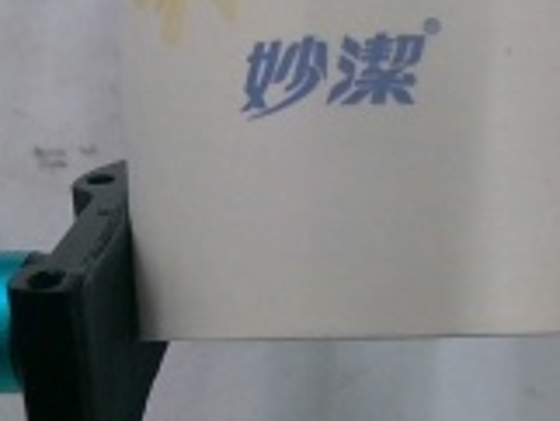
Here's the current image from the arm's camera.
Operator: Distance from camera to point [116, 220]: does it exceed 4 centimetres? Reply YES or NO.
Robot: YES
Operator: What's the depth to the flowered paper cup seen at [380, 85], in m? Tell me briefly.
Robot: The flowered paper cup seen at [380, 85] sits 0.057 metres from the camera.
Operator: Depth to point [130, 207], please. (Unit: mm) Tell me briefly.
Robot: The depth of point [130, 207] is 73 millimetres.
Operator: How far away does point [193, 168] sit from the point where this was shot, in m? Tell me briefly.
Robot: The depth of point [193, 168] is 0.063 metres.
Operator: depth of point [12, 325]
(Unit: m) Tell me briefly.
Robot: From the viewpoint of this photo, point [12, 325] is 0.066 metres away.
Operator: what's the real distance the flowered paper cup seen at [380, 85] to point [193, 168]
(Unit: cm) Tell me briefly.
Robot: The distance separating the flowered paper cup seen at [380, 85] and point [193, 168] is roughly 1.7 centimetres.
